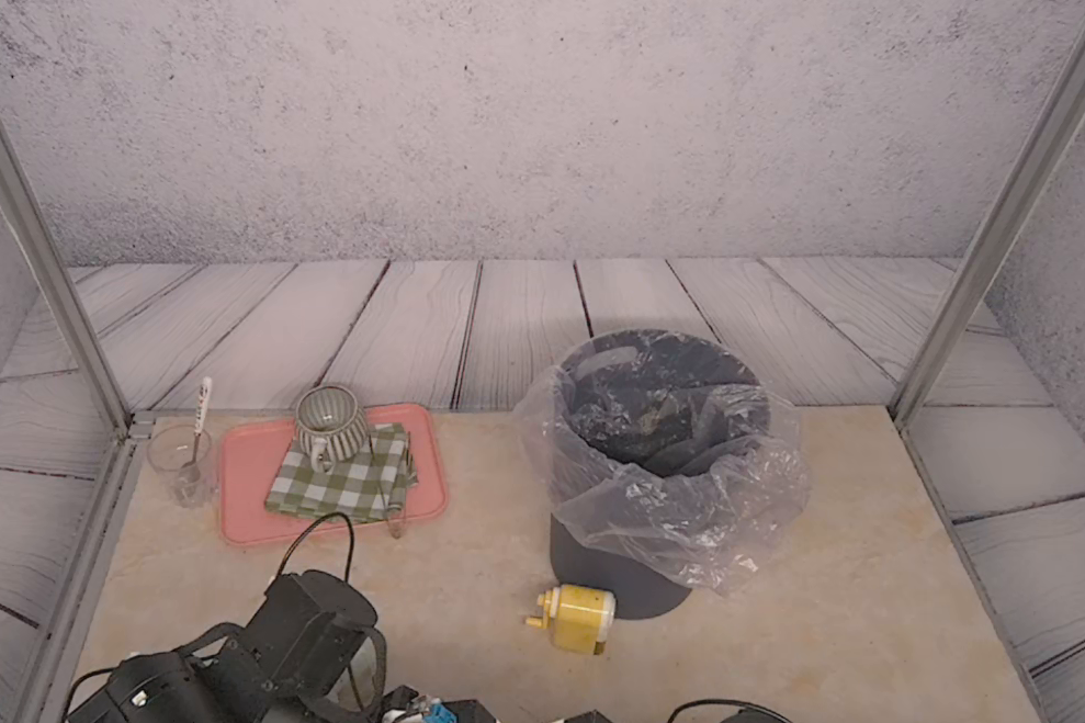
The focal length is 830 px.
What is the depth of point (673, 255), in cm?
107.9
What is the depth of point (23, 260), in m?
1.030
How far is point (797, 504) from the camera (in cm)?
80.1
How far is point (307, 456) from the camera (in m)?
1.114
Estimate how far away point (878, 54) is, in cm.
88.8
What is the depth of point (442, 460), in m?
1.187
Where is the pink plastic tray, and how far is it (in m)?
(252, 451), 1.188 m
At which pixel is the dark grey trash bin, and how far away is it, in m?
(656, 435), 0.974 m
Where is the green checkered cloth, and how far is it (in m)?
(376, 483), 1.132 m
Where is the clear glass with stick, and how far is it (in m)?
(184, 450), 1.126 m
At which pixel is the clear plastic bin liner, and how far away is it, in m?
(663, 441), 0.991 m
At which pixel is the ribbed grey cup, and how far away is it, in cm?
(332, 431), 111.2 cm
